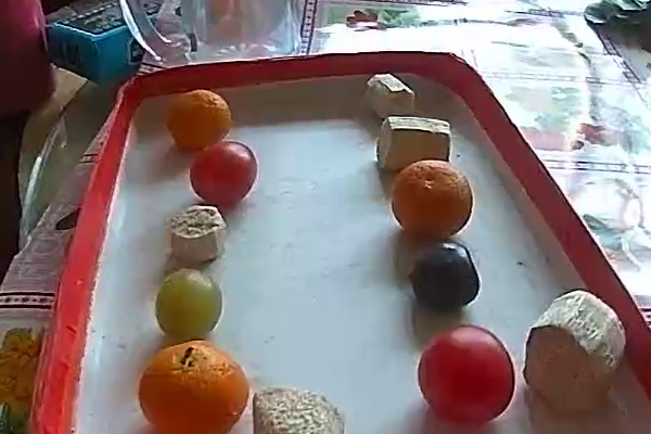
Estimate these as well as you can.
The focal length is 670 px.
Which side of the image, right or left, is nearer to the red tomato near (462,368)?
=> right
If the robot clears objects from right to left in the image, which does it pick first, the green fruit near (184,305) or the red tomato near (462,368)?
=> the red tomato
